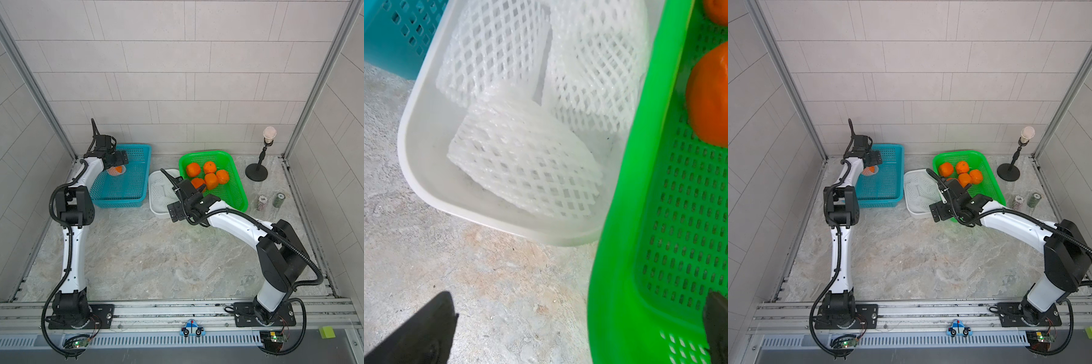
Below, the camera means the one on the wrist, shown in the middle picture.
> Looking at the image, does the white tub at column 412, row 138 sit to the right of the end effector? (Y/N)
N
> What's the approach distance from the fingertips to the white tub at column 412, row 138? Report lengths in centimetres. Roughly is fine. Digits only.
10
